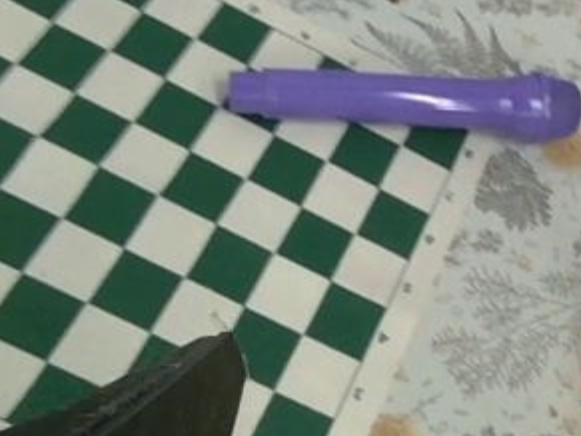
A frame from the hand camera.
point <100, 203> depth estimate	20.8 in.
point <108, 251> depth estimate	20.3 in.
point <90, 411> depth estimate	4.4 in.
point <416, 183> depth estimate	22.1 in.
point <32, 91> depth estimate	21.8 in.
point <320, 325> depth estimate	20.2 in.
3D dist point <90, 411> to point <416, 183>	18.3 in.
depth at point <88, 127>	21.6 in.
